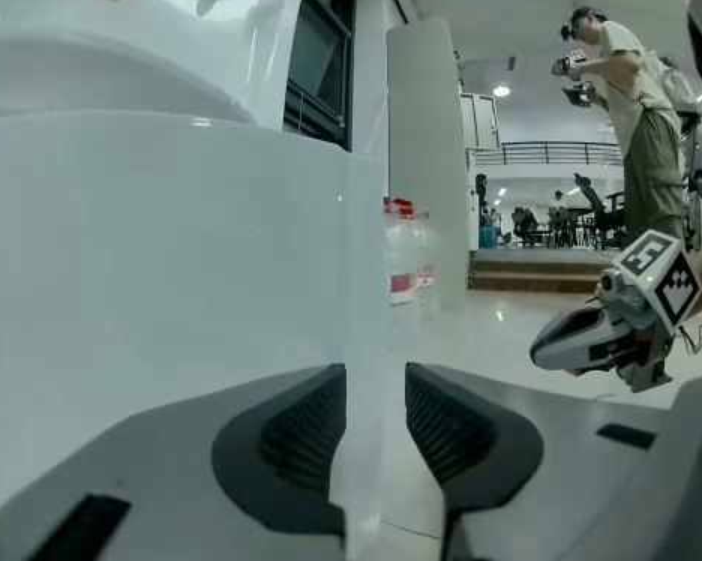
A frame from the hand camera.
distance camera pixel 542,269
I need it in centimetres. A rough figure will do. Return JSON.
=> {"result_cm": 139}
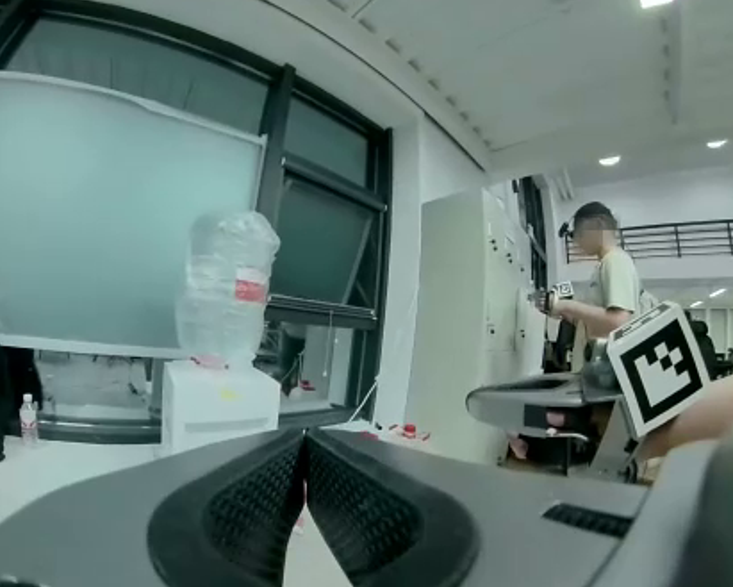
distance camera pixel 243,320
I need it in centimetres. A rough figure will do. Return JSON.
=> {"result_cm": 67}
